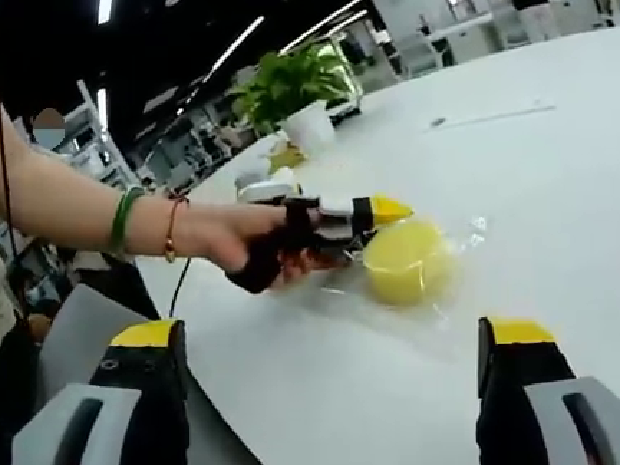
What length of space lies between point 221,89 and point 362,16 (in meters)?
2.95

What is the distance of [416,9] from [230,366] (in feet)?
18.30

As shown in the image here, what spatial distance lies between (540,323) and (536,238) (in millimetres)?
87

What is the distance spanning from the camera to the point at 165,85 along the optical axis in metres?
4.66

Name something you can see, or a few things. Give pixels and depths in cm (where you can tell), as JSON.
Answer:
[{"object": "potted plant", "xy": [300, 95], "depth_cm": 80.1}, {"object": "white table", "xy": [616, 167]}, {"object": "round yellow silicone block", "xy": [408, 264], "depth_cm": 23.5}]

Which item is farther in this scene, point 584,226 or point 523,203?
point 523,203

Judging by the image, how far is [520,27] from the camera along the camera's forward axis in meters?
1.84

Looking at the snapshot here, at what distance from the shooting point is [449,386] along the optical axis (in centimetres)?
16.8

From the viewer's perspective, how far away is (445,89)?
0.72 meters

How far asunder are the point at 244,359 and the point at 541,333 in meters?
0.29

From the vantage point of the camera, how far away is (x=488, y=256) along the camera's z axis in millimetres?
234

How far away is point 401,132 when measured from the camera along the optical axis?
24.38 inches

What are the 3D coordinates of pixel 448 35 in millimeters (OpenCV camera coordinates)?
(1421, -2000, 2390)

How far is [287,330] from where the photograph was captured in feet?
1.02

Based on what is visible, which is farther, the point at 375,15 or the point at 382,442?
the point at 375,15

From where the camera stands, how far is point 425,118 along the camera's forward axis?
2.013 feet

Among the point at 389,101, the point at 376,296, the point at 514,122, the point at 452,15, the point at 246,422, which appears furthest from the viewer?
the point at 452,15

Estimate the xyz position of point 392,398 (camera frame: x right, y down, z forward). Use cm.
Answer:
(5.5, 11.9, 18.6)
